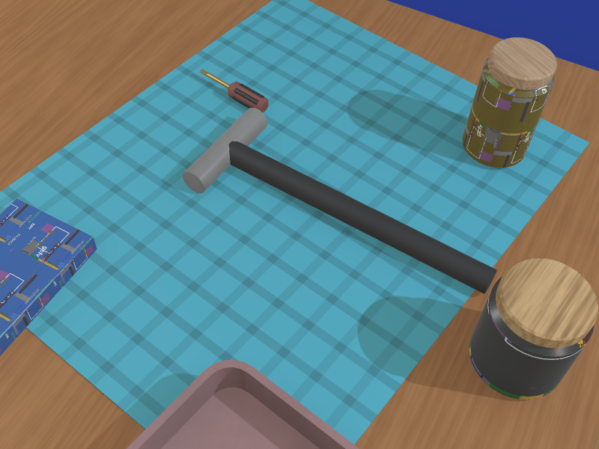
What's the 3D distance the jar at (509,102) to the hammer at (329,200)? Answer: 19.3 cm
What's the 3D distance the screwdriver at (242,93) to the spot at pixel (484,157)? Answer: 26.4 cm
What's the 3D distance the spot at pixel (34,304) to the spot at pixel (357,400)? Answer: 28.4 cm
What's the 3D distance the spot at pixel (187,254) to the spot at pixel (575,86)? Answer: 49.3 cm
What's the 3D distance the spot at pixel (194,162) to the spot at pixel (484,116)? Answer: 28.8 cm
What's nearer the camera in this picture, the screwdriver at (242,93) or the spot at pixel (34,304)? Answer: the spot at pixel (34,304)
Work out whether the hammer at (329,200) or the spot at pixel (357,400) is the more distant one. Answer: the hammer at (329,200)
